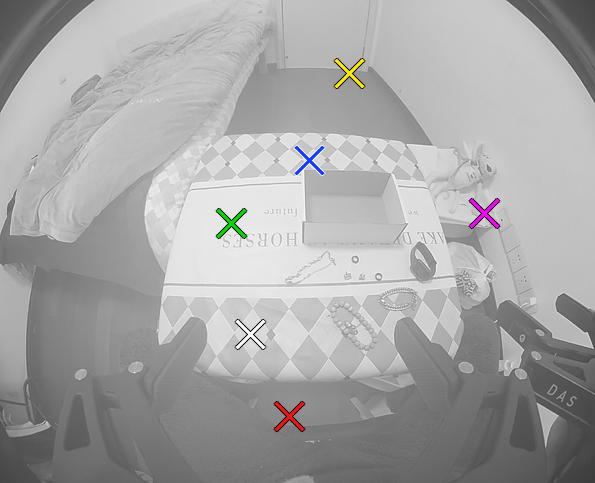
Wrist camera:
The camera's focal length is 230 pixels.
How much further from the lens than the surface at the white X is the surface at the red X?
The gap is 28.9 centimeters.

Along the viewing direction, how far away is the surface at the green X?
43.6 centimeters from the camera.

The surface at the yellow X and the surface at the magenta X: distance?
They're about 193.5 centimeters apart.

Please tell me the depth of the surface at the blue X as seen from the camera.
Close to 50.9 centimeters.

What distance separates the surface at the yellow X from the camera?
It's about 173.0 centimeters away.

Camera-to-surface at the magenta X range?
Close to 73.8 centimeters.

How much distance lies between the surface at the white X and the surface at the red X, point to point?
Best guess: 51.9 centimeters.

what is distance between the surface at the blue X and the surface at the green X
Around 23.7 centimeters, point to point.

